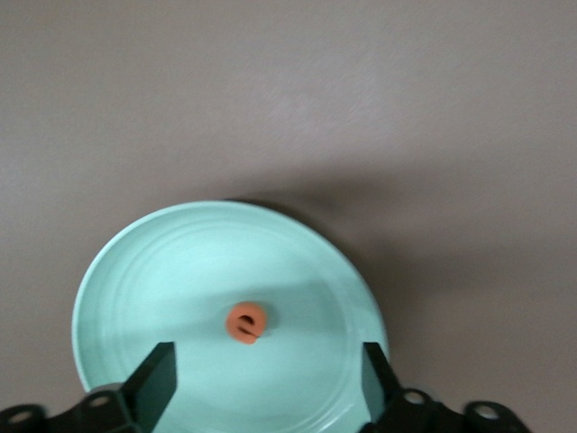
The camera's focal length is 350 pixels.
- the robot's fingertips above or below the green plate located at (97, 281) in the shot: below
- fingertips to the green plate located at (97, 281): left by 11.0 centimeters / up by 1.9 centimeters / forward by 5.3 centimeters
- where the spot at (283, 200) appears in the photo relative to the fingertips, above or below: above
